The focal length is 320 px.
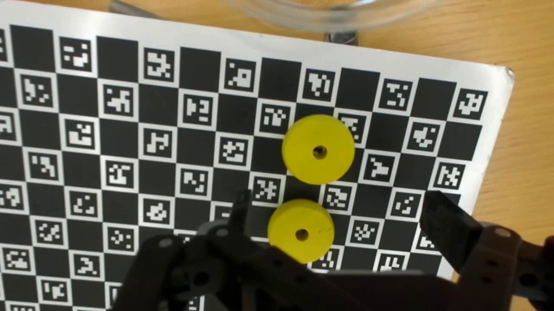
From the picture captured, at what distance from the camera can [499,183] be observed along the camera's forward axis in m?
0.19

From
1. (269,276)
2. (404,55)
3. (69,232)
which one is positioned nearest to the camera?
(269,276)

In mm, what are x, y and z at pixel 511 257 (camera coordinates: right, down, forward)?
(69, 30, 95)

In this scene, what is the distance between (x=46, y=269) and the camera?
0.19 meters

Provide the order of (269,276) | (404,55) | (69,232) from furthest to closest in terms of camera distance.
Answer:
(69,232)
(404,55)
(269,276)

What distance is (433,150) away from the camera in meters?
0.17

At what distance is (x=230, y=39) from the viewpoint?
154mm

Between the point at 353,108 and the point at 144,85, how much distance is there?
0.11 m

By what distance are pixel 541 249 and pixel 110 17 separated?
7.97 inches

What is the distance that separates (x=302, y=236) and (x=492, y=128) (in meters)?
0.12

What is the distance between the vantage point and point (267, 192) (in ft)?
0.58

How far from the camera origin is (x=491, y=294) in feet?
0.25

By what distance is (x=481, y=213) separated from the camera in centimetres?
19.8

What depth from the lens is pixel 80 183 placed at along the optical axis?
173mm

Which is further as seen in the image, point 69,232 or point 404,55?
point 69,232

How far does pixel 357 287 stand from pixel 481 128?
0.417ft

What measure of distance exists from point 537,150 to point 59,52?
0.879 ft

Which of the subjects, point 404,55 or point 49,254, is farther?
point 49,254

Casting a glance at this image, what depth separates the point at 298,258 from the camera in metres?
0.18

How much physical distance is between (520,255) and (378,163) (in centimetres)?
7.6

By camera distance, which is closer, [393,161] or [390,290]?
[390,290]

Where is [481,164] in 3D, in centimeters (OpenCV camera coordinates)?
(11.1, 0.4, 17.4)

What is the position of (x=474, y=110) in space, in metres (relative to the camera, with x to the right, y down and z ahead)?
(0.102, -0.024, 0.165)
